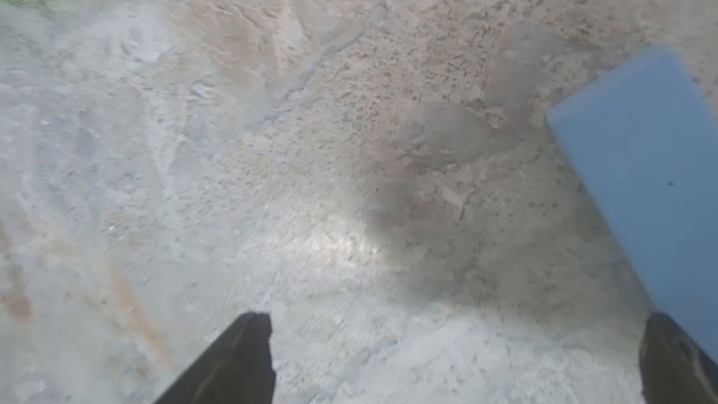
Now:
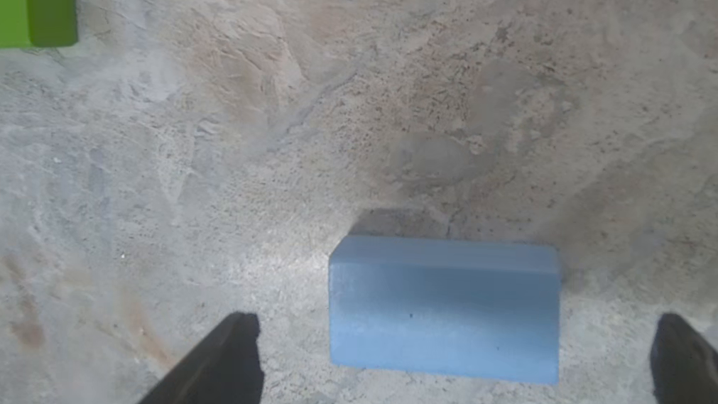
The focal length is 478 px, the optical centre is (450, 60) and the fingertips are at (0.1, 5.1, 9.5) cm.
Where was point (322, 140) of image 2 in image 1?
[324, 108]
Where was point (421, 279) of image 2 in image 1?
[430, 269]
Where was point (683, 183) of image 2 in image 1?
out of view
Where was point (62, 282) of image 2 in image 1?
[49, 252]
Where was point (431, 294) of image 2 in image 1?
[440, 286]
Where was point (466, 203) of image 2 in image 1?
[484, 183]
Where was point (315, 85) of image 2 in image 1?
[317, 46]
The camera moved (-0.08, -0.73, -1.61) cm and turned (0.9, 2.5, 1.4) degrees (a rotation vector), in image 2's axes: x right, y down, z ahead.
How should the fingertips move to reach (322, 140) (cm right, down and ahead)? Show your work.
Match in image 1: (324, 108)
Lens distortion: small, but non-square pixels can throw off triangulation
Estimated depth ≈ 14.0 cm
Right of the camera ≈ -3.7 cm
Down from the camera ≈ 2.2 cm
From the fingertips = (right, down, depth) − fingertips = (-3.7, 2.2, 14.0) − (0.1, 5.1, 9.5) = (-3.8, -2.9, 4.5) cm
If I closed now, would that point be between the fingertips? no
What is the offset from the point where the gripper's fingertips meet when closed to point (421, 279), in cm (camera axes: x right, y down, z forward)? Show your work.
Match in image 1: (430, 269)
Lens distortion: small
With the camera's turn undone = (430, 269) rotated by (-0.9, -2.5, -1.4) degrees = (414, 279)
Disparity in x = 414 − 421 = -7 px, too small to triangulate
Estimated depth ≈ 12.1 cm
Right of the camera ≈ -0.7 cm
Down from the camera ≈ 5.1 cm
From the fingertips = (right, down, depth) − fingertips = (-0.7, 5.1, 12.1) − (0.1, 5.1, 9.5) = (-0.8, 0.0, 2.6) cm
If I closed now, would that point be between the fingertips? no
